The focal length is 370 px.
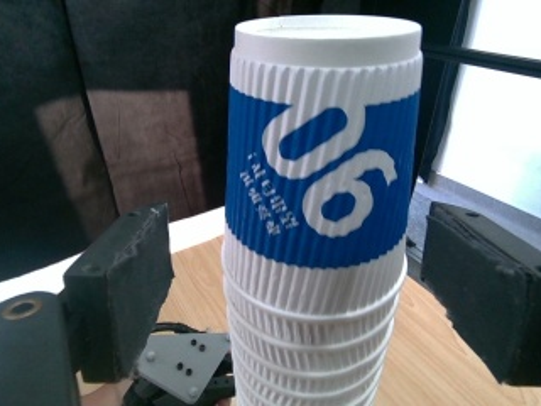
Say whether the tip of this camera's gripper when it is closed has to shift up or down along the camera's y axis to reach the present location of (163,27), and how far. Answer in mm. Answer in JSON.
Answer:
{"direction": "up", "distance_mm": 540}

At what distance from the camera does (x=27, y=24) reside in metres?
0.946

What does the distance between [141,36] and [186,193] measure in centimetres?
57.4

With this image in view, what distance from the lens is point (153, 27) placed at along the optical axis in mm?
1094

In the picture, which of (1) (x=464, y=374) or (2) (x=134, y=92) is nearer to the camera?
(1) (x=464, y=374)

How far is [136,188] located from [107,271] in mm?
1335

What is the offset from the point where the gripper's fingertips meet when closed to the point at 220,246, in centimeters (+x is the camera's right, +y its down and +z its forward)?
(-9.3, 6.5, 51.6)

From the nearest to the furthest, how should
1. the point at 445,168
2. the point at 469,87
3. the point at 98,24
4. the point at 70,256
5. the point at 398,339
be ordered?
1. the point at 398,339
2. the point at 98,24
3. the point at 70,256
4. the point at 469,87
5. the point at 445,168

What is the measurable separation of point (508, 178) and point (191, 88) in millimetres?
1424

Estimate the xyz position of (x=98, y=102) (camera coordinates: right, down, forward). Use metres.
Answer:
(-0.535, -0.314, 1.130)

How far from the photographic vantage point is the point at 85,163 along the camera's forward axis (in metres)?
1.184

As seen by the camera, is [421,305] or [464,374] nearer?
[464,374]

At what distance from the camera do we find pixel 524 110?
150.0cm

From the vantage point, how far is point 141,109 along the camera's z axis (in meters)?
1.196

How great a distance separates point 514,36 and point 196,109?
1.045 m

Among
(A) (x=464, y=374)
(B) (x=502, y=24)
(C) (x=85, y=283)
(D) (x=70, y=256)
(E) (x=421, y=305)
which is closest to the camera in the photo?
(C) (x=85, y=283)

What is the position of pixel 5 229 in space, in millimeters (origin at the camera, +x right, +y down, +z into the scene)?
(-824, 82, 1118)

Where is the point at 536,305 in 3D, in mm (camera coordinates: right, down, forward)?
(49, 19, 68)

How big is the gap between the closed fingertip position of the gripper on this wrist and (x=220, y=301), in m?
0.439

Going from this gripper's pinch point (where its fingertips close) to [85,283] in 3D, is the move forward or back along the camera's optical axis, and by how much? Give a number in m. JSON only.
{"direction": "back", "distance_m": 0.046}

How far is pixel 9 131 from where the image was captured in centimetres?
101.2

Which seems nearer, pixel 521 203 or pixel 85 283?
pixel 85 283

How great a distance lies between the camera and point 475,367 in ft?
1.423

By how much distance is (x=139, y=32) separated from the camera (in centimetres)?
108.7

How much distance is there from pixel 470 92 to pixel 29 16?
1.678 m

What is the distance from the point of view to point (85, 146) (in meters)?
1.163

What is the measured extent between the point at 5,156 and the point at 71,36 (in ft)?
1.284
